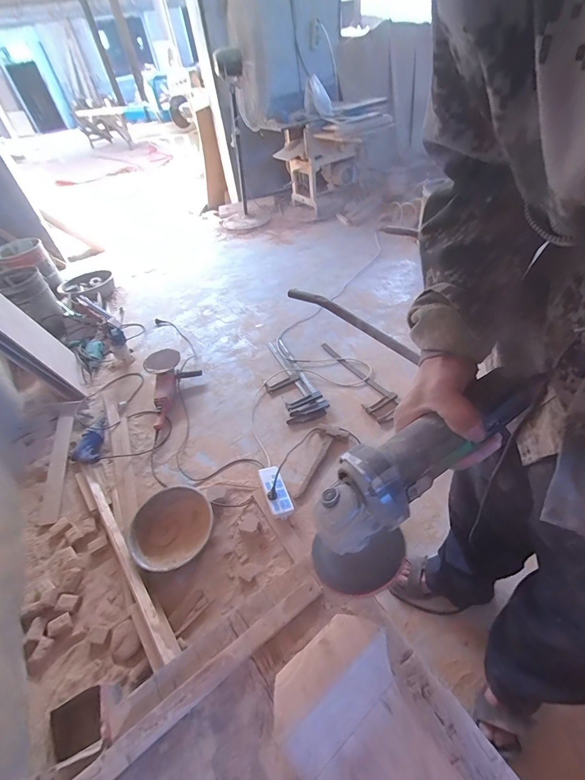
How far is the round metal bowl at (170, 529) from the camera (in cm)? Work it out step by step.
Edge pixels: (171, 486), (170, 571)
Actual span ≈ 27.4 cm
Apparent span = √((171 - 170)² + (571 - 486)²) = 85 px
Focal length ≈ 340 px
Depth = focal length · actual span / apparent span = 340 · 27.4 / 85 = 109.6 cm
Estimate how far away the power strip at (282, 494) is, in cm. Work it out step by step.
Edge pixels: (265, 467), (286, 518)
Actual span ≈ 19.1 cm
Apparent span = √((286 - 265)² + (518 - 467)²) = 55 px
Depth = focal length · actual span / apparent span = 340 · 19.1 / 55 = 118.1 cm
